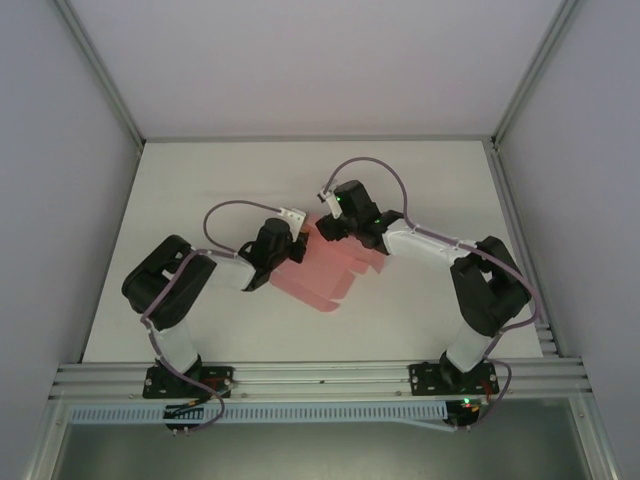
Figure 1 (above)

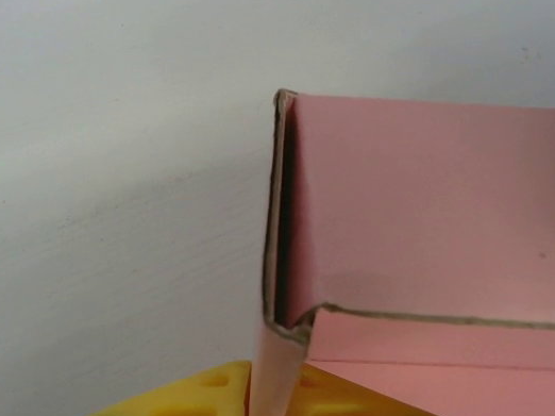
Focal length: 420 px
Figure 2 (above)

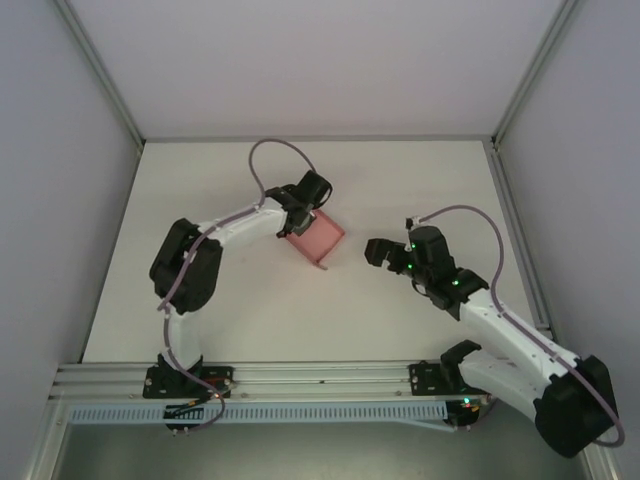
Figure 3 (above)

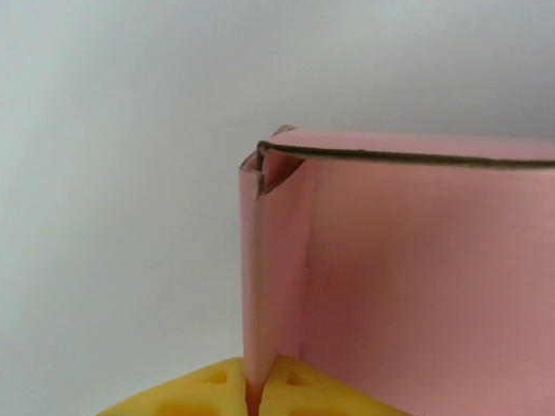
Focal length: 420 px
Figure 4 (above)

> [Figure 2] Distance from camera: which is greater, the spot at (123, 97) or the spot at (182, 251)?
the spot at (123, 97)
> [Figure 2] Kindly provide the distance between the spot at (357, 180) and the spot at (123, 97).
16.6 cm
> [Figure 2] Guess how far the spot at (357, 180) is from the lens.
7.8 cm
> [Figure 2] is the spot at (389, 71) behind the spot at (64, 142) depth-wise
yes
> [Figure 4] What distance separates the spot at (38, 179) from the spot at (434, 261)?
24.2 cm
